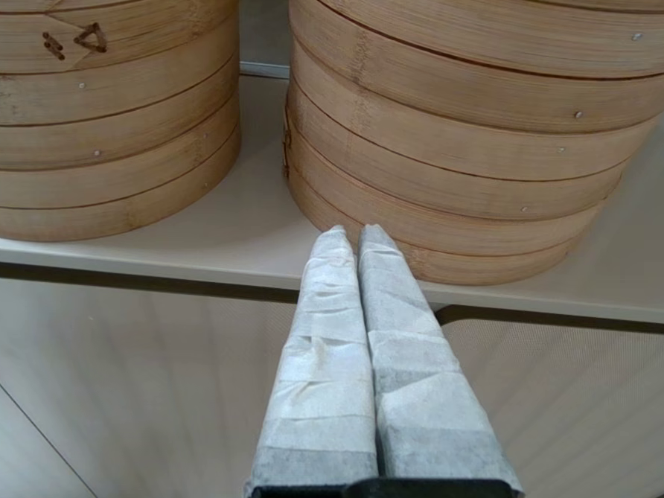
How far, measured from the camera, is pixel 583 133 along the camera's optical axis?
8.65 inches

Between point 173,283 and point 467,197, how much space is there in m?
0.184

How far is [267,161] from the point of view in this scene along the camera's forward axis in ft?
1.222

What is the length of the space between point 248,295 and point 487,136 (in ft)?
0.536

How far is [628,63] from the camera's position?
0.650 feet

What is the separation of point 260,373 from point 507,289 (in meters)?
0.189

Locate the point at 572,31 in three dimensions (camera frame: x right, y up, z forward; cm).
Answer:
(9.2, 8.3, 18.8)

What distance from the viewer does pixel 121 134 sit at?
282 millimetres

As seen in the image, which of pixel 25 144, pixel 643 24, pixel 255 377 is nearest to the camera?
pixel 643 24

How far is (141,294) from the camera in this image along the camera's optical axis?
0.980 ft

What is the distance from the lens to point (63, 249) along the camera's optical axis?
0.979ft

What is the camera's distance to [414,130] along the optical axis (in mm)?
227

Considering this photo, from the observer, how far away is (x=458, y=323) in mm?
285

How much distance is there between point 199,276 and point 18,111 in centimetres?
13.1

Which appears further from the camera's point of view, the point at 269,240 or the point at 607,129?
the point at 269,240

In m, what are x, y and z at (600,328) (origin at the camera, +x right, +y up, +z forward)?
(0.154, -0.046, 0.281)

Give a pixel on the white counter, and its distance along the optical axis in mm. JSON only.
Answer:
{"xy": [58, 246], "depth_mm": 300}
